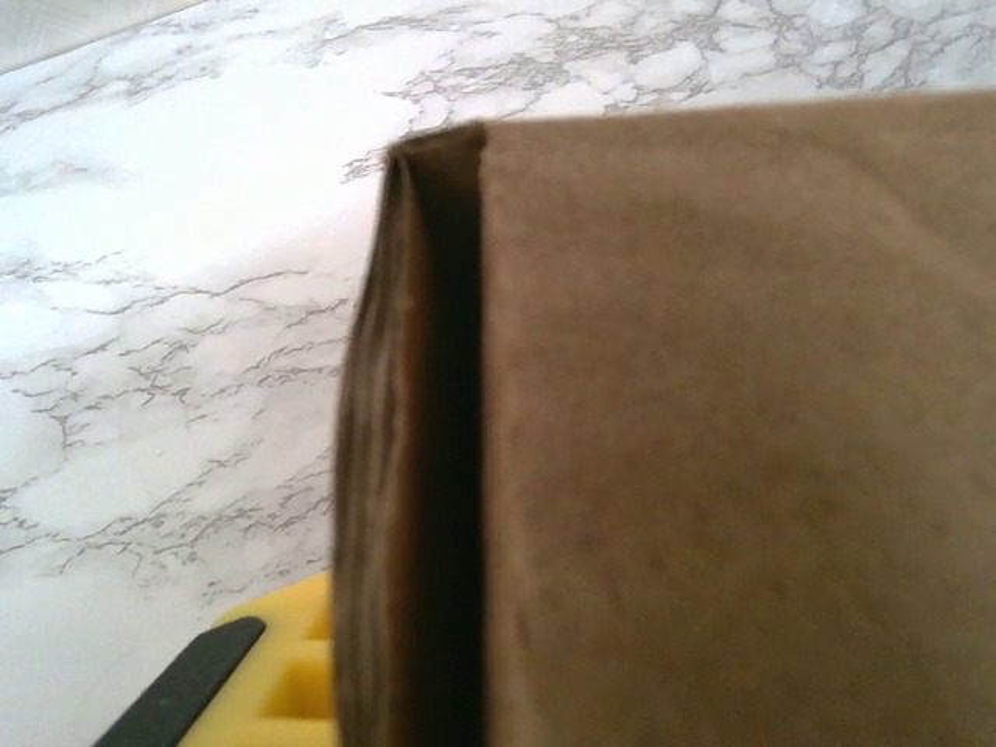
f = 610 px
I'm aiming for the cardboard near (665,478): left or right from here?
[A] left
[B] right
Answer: B
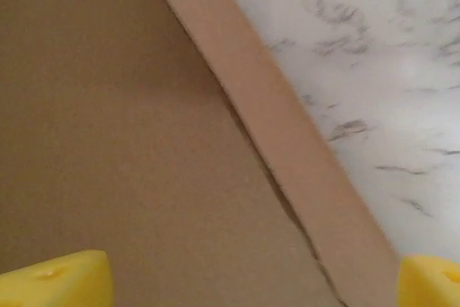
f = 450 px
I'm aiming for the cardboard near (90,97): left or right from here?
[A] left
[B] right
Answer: A
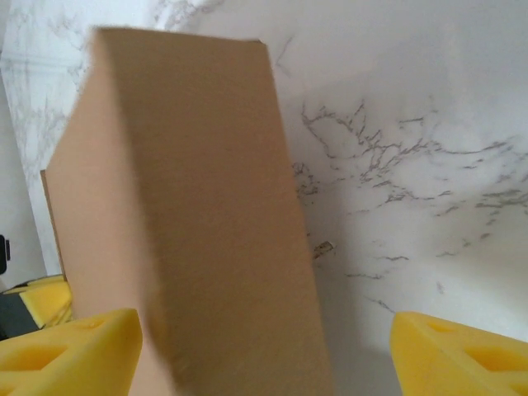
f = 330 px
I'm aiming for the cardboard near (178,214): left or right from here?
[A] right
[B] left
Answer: B
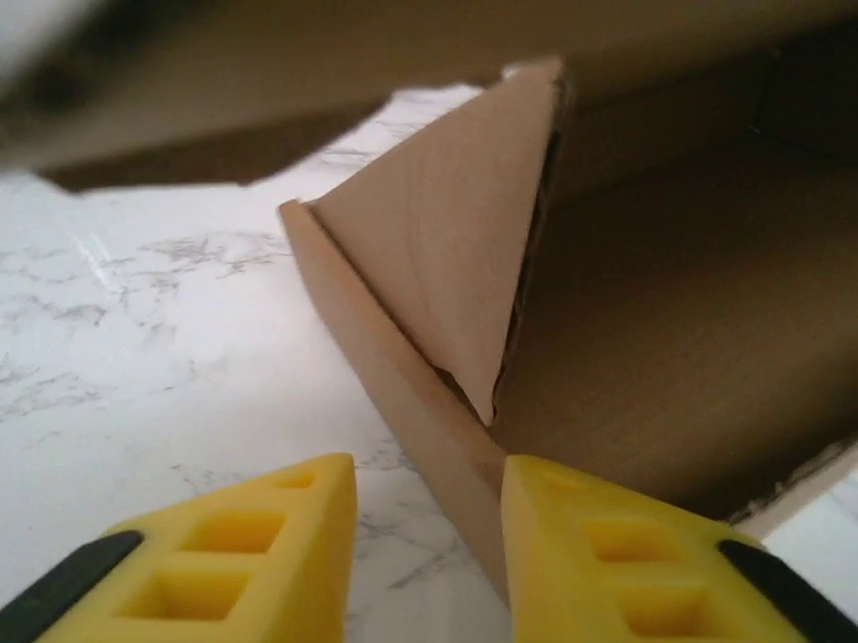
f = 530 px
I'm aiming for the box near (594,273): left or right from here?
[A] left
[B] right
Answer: B
